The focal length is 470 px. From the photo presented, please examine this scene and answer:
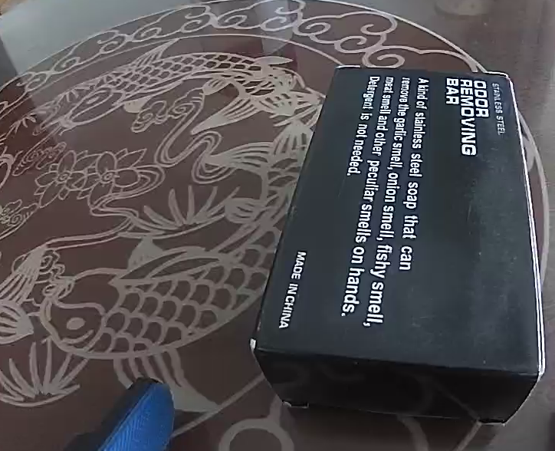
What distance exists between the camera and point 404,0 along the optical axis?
0.246 metres

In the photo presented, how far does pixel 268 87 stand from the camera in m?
0.205

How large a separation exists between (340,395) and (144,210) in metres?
0.104

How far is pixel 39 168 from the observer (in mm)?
205

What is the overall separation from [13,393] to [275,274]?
0.103 metres

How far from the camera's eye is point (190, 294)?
142 millimetres

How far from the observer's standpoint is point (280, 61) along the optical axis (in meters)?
0.218

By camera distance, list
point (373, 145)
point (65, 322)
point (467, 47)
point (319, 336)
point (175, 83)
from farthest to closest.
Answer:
point (175, 83)
point (467, 47)
point (65, 322)
point (373, 145)
point (319, 336)

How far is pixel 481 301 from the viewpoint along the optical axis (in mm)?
86

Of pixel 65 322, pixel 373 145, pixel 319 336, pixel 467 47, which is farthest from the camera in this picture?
pixel 467 47

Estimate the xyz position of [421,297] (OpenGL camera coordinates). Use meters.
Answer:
(0.028, -0.014, -0.090)

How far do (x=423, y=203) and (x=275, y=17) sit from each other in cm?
19.1

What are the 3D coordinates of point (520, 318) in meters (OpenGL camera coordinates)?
(0.047, -0.018, -0.082)

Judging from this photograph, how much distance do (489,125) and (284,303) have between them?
0.248 ft

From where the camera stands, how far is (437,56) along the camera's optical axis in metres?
0.201

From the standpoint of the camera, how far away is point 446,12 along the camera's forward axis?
0.230 metres

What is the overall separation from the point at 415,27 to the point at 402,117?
124 mm

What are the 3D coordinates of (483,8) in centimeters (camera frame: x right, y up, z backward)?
(11.1, 12.5, -22.9)

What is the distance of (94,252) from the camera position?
162 millimetres

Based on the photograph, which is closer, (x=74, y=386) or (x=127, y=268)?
(x=74, y=386)

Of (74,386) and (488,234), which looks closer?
(488,234)

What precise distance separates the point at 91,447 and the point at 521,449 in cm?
9.6

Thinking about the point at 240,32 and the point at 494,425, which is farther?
the point at 240,32
